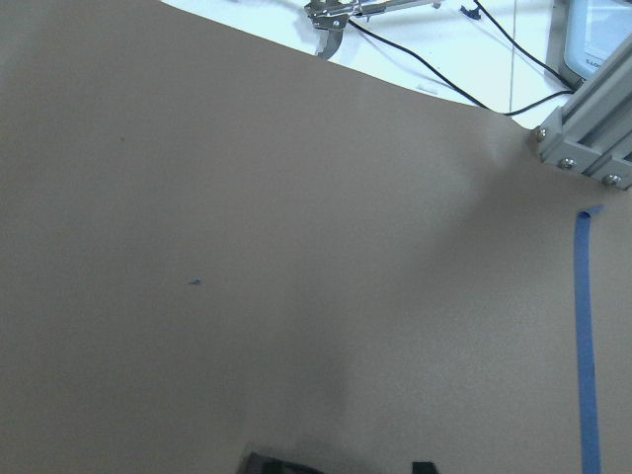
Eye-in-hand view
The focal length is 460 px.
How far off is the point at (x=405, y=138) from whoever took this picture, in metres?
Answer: 0.301 m or so.
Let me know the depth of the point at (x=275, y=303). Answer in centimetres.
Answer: The depth is 23.0 cm.
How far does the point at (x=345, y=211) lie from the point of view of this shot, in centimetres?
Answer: Around 26.5 cm.
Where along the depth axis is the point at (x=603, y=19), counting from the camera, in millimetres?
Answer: Its depth is about 574 mm.
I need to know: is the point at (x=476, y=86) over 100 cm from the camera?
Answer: no
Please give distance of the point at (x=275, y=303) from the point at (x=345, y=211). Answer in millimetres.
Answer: ~70 mm
